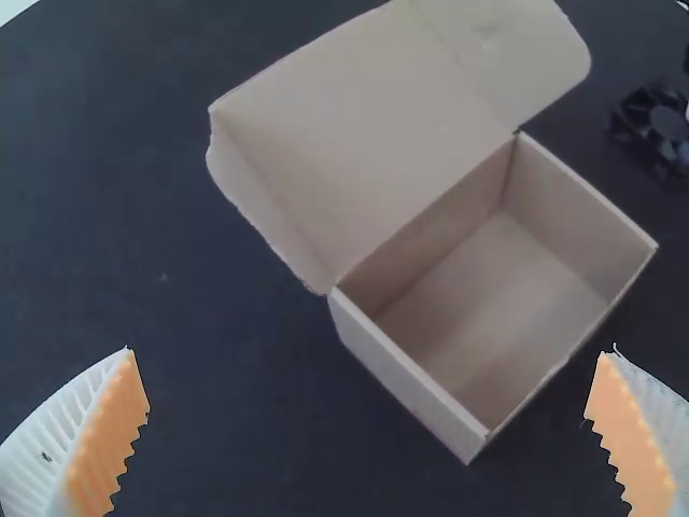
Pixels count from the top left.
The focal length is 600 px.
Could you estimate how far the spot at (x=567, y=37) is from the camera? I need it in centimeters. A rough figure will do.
32 cm.
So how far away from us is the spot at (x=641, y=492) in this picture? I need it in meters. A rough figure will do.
0.09 m.
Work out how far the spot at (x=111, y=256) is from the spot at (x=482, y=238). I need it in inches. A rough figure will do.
12 in.
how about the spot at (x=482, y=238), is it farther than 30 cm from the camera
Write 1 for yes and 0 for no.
1
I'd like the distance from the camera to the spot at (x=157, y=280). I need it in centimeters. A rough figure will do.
45 cm.
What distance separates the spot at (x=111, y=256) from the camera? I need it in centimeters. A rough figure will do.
46 cm.
